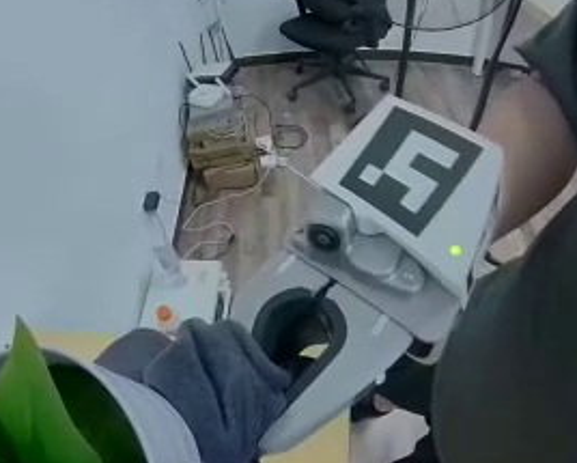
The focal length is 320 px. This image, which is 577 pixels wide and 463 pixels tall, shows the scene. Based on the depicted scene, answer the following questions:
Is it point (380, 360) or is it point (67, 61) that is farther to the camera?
point (67, 61)

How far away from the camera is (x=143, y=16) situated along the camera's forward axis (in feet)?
4.083

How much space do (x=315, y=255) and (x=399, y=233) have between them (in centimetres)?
5.0

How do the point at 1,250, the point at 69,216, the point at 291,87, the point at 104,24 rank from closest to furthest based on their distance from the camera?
the point at 1,250 → the point at 69,216 → the point at 104,24 → the point at 291,87

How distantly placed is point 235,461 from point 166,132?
1.547 metres

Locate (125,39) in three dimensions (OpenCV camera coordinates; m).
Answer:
(-0.527, -0.739, 1.060)

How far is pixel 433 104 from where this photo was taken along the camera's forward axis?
226.9cm

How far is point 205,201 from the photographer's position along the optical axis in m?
1.715

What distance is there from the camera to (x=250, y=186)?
176.8cm

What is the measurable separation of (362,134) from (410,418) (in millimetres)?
1265

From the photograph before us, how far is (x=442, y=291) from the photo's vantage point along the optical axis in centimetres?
17.3

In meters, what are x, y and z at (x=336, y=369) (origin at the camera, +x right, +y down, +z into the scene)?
(0.028, 0.069, 0.164)

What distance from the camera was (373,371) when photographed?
161 mm

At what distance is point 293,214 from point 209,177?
47.8 cm

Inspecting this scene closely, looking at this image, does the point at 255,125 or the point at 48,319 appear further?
the point at 255,125

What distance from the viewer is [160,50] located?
1441mm

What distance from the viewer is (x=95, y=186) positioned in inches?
32.31
